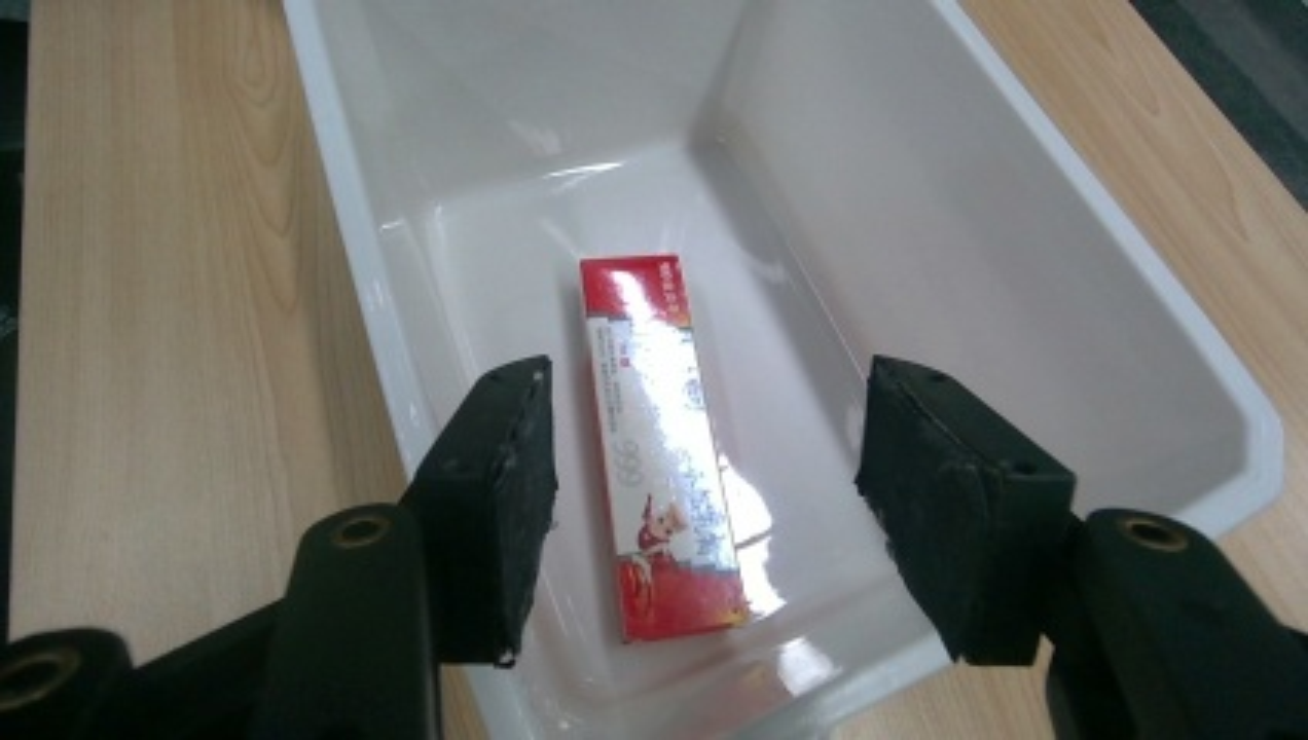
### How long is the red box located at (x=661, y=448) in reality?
14.2 centimetres

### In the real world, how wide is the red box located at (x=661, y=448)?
3.9 centimetres

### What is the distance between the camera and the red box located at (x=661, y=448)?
24.0 centimetres

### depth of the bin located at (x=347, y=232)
14.5 centimetres

